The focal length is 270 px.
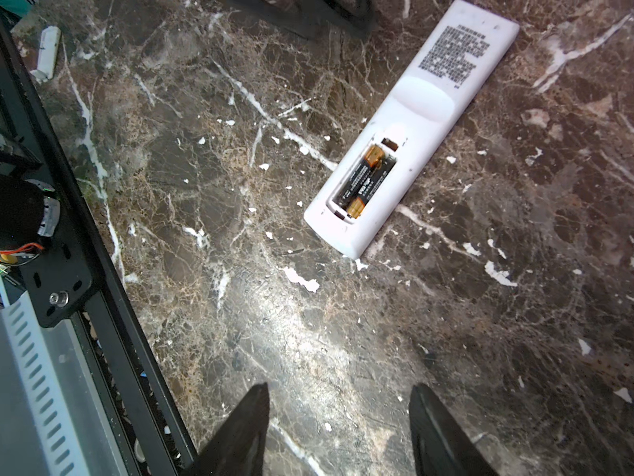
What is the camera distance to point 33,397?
0.852 ft

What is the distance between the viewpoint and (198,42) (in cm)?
27.5

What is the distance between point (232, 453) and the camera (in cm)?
6.4

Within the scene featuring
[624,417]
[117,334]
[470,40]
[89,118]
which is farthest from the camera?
[89,118]

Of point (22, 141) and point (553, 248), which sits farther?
point (22, 141)

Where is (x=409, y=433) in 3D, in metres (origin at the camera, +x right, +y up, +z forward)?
(0.060, -0.117, 0.163)

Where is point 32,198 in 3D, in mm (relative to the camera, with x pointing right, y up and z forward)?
(-255, 34, 262)

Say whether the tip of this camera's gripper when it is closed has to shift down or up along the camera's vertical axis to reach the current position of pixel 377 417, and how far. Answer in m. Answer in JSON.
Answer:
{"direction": "down", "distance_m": 0.058}

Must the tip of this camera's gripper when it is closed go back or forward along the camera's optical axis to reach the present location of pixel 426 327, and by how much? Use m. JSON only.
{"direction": "forward", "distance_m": 0.078}

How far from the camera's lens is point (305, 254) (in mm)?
205

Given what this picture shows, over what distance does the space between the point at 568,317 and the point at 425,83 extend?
0.165m

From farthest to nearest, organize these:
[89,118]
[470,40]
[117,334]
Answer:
[89,118] → [117,334] → [470,40]

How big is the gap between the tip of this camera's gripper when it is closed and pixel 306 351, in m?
0.104

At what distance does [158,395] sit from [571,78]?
0.375 metres

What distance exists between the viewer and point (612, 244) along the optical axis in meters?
0.146

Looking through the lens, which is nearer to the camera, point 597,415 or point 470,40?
point 597,415

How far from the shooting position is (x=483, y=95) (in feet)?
0.606

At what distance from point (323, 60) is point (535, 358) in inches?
10.04

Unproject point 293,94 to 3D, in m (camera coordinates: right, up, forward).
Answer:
(-0.019, 0.113, 0.232)

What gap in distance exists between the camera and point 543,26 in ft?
0.590

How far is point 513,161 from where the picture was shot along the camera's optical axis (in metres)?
0.171

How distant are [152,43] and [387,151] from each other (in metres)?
0.278

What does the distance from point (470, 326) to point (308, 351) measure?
4.38 inches

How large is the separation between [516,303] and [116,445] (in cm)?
32.1

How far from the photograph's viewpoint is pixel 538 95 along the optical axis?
173 mm

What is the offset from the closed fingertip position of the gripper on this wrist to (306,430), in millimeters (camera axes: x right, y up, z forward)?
(-14, -72, 91)
